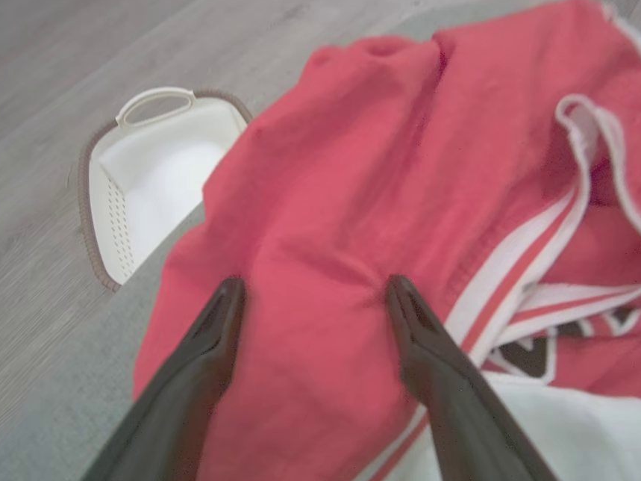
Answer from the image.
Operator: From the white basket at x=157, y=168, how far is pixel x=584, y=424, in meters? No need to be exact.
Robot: That's roughly 0.57 meters.
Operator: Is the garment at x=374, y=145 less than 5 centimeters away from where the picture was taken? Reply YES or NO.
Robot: NO.
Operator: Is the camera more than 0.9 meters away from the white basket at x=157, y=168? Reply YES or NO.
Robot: NO.
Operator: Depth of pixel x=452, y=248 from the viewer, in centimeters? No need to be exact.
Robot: It's about 11 centimeters away.
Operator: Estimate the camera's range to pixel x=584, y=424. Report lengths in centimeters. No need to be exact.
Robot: I'd estimate 9 centimeters.
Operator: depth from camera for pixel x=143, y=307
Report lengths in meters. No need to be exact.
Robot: Around 0.16 meters.
